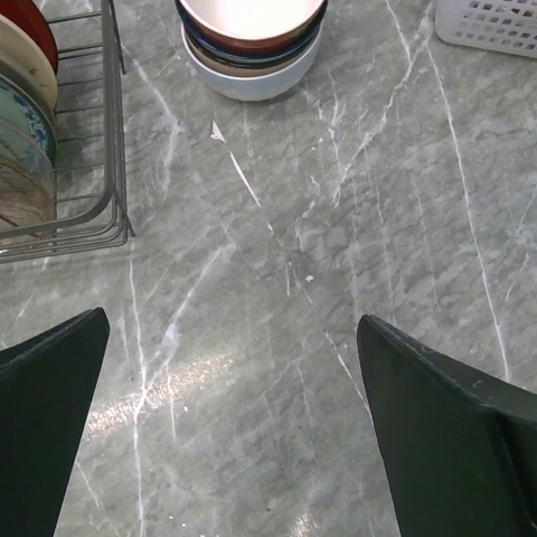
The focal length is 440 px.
Question: Left or right: where is the rack at (x=86, y=189) relative to the jaws?
[1] left
[2] right
Answer: 1

Question: Give me the range from the camera to the bowl at (x=267, y=86).
[1] 0.749 m
[2] 0.172 m
[3] 0.359 m
Answer: 3

Question: Q: lateral offset of the bowl at (x=267, y=86) from the end effector's fingertips. Use meters.
Answer: right 0.019 m

Question: How far must I push the gripper forward so the fingertips line up with the rack at (x=86, y=189)?
[1] 0.074 m
[2] 0.130 m
[3] 0.228 m
[4] 0.400 m
Answer: 3

